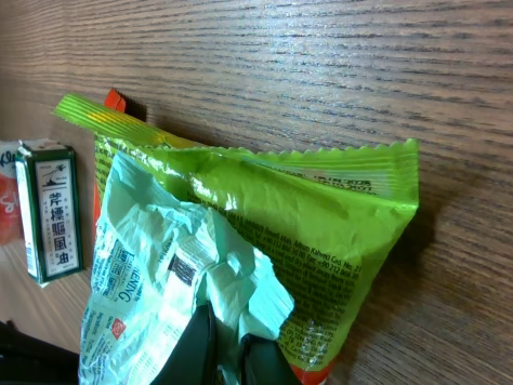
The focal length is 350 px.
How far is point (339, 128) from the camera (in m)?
0.106
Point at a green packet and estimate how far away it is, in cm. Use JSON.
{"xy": [325, 215], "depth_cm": 9.1}
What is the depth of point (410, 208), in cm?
8.4
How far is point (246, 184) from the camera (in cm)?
10.3
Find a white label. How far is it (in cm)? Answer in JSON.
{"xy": [53, 172], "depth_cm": 23.9}
